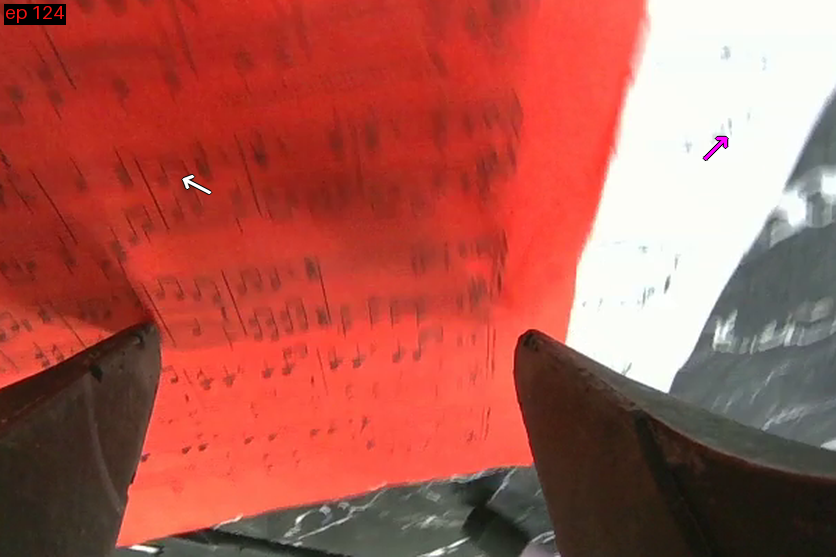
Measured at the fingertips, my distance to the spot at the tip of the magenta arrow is 95mm.
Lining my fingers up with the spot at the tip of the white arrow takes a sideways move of 28mm to the left.
